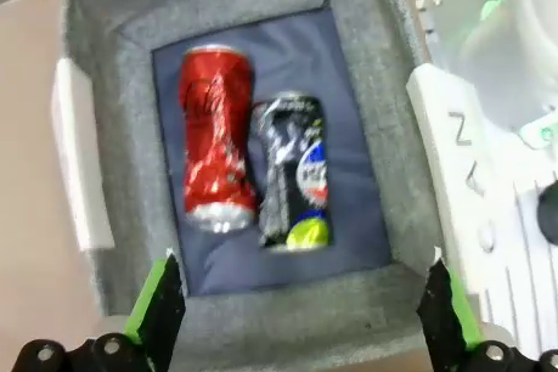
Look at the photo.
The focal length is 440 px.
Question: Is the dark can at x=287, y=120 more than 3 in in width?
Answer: no

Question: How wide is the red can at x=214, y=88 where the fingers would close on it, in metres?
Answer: 0.044 m

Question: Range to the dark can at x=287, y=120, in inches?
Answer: 11.8 in

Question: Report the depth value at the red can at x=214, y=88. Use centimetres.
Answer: 30.4 cm

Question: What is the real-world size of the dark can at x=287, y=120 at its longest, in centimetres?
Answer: 10.7 cm

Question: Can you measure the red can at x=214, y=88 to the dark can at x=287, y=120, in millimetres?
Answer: 56 mm

